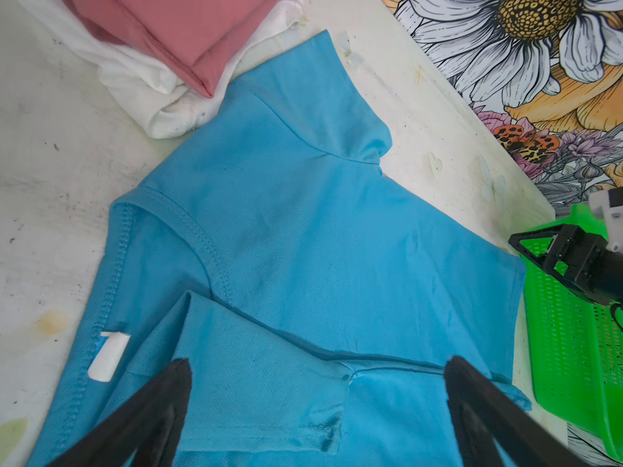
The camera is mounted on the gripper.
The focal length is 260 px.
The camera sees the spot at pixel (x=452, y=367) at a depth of 3.6 in.
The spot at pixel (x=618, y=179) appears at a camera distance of 22.3 in.
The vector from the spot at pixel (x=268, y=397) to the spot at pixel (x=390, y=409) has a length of 5.9 in.
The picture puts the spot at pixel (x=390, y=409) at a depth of 10.8 in.
